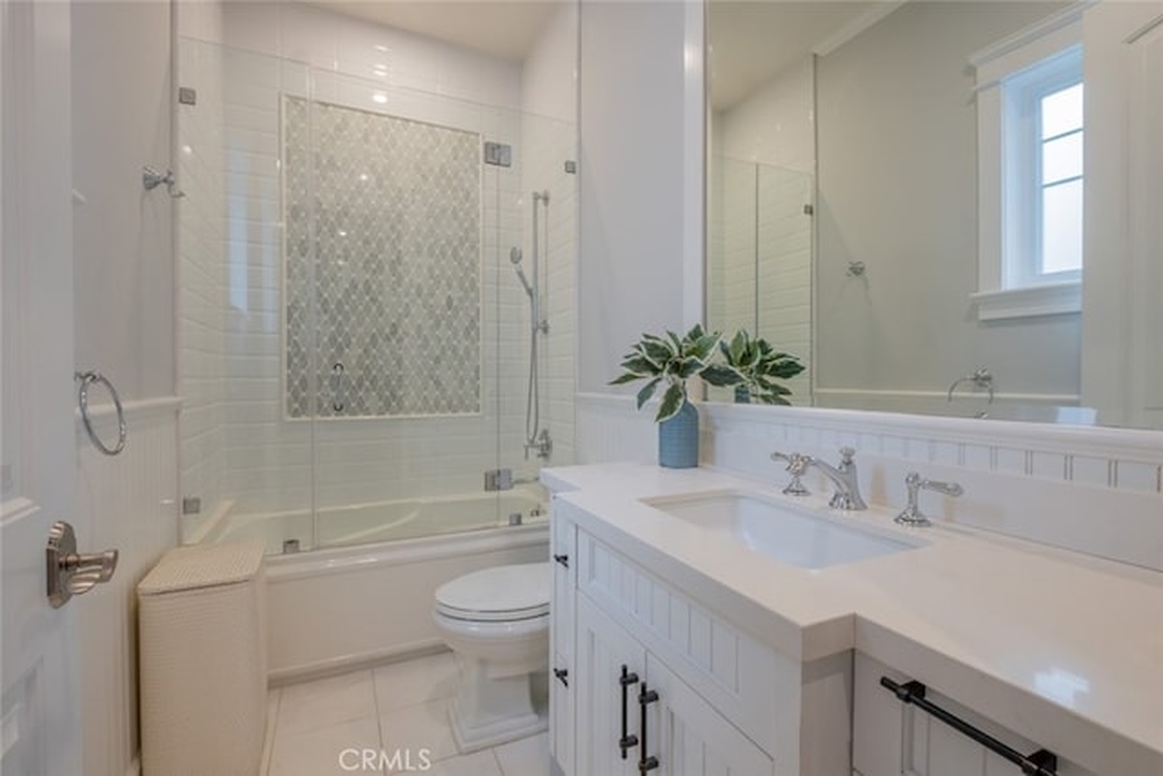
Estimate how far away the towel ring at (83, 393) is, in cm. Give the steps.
Opposite edges: (93, 370), (111, 456)
Real size ≈ 18.3 cm
Size in pixels = √((111 - 93)² + (456 - 370)²) = 88 px
Focal length ≈ 530 px
Distance from the camera = focal length × real size / size in pixels = 530 × 18.3 / 88 = 110.2 cm
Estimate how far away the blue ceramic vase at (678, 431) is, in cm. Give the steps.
Opposite edges: (685, 401), (685, 469)
Real size ≈ 19.9 cm
Size in pixels = 469 - 401 = 68 px
Distance from the camera = focal length × real size / size in pixels = 530 × 19.9 / 68 = 155.1 cm
